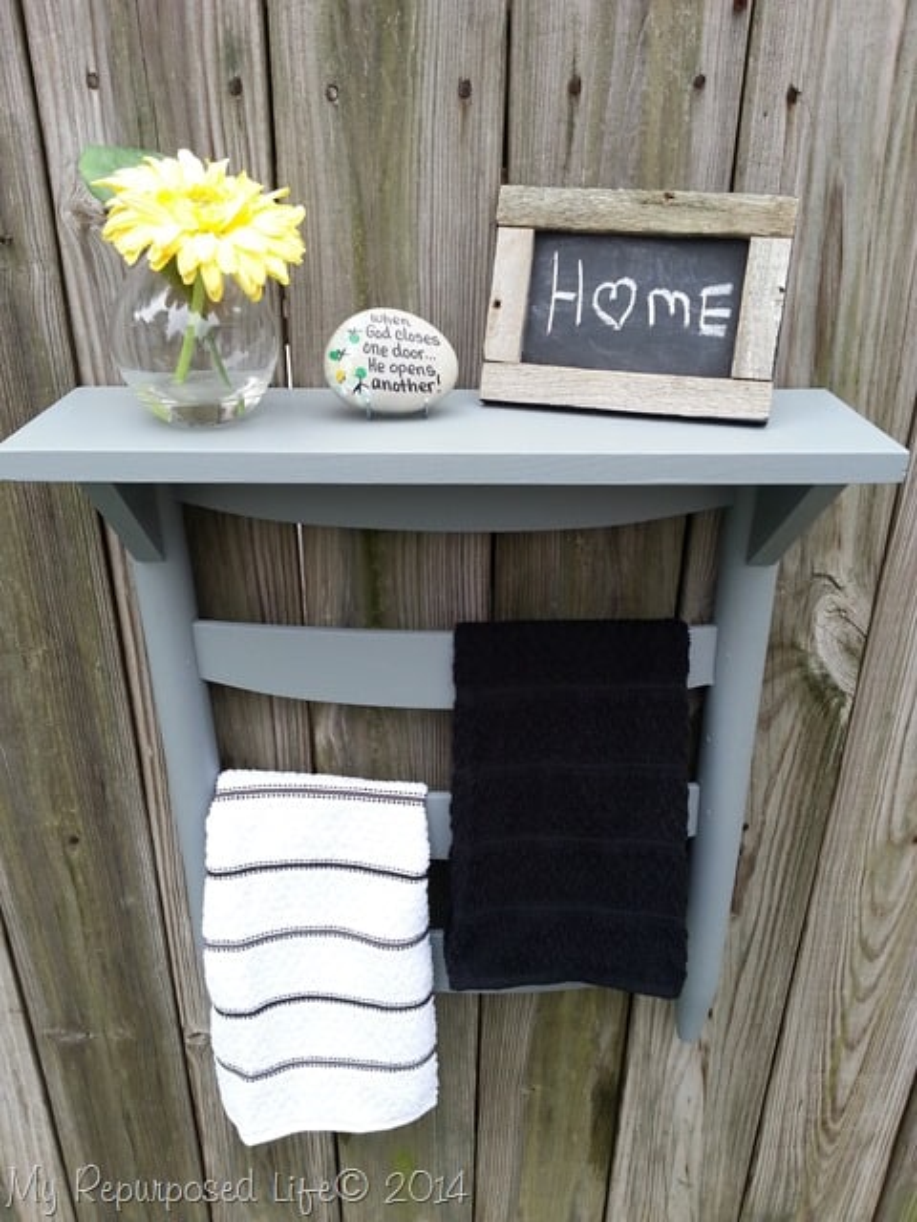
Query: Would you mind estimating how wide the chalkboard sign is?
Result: 22.2 centimetres
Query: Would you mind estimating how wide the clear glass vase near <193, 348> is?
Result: 12.5 centimetres
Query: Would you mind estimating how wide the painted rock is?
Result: 10.0 centimetres
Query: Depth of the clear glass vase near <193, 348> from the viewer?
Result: 96.8 centimetres
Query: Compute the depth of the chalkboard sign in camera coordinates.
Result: 99.9 centimetres
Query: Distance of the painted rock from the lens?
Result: 98.7 centimetres
